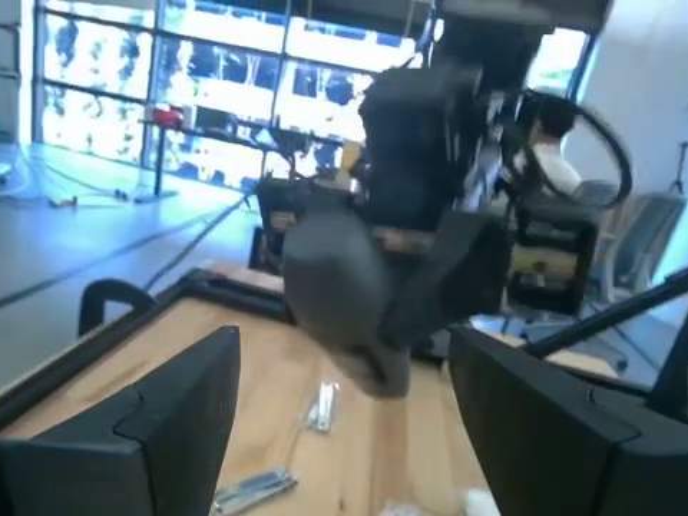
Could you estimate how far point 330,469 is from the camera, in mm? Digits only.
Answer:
436
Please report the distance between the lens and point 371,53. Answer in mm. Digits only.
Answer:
4355
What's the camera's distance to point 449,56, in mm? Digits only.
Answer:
265
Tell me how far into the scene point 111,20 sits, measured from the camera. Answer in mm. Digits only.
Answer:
4313
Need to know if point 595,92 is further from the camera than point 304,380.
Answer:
yes
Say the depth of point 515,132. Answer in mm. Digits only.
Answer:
264
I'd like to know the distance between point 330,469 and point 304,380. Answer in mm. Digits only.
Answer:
150
